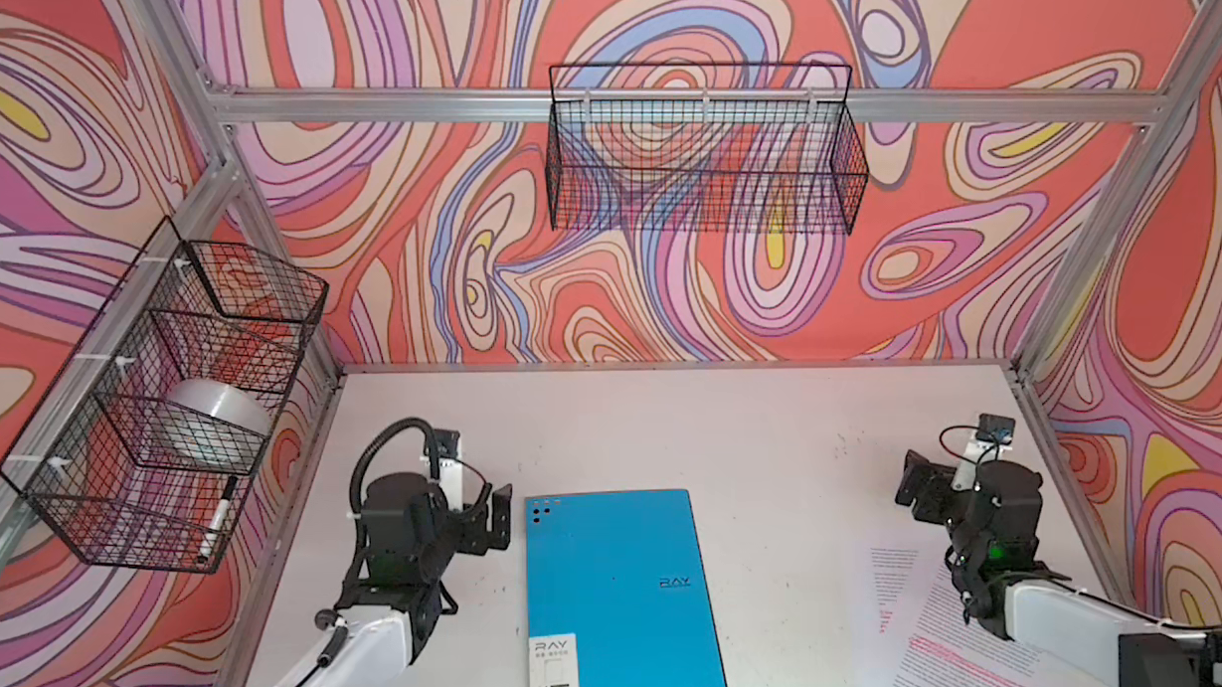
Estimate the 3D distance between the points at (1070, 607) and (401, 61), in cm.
94.0
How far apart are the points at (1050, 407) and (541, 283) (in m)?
0.88
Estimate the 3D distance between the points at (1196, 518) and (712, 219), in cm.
74.4
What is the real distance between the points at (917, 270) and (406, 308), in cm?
82.5
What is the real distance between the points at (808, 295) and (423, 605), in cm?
80.0
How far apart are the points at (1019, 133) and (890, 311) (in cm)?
31.6
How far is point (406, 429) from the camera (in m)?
0.67
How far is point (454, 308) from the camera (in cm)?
119.4
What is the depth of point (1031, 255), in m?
1.13
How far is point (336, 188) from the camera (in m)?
1.02
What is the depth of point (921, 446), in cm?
113.5
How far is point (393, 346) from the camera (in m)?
1.24
